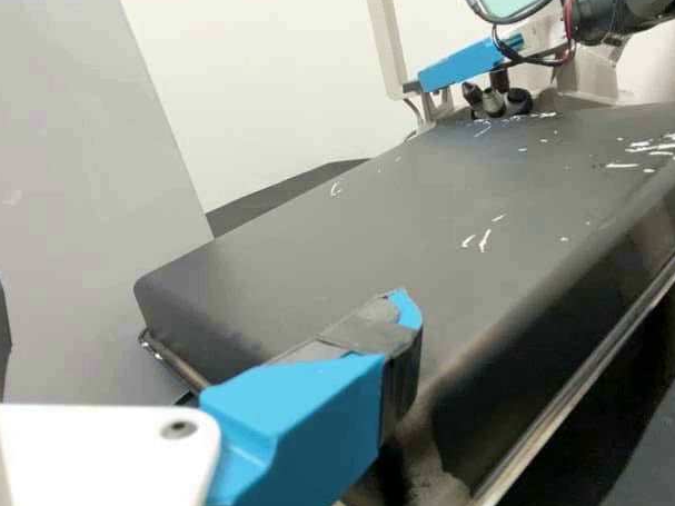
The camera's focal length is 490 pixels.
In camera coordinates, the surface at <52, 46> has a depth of 0.4m.
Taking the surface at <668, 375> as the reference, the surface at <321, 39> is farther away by 1.0m.
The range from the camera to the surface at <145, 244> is 0.4m.
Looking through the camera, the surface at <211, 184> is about 1.3m away.
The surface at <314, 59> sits 1.3m from the camera.
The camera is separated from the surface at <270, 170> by 1.4m.
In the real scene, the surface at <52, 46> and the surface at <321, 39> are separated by 1.0m, point to point.
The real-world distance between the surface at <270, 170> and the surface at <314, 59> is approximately 0.3m.
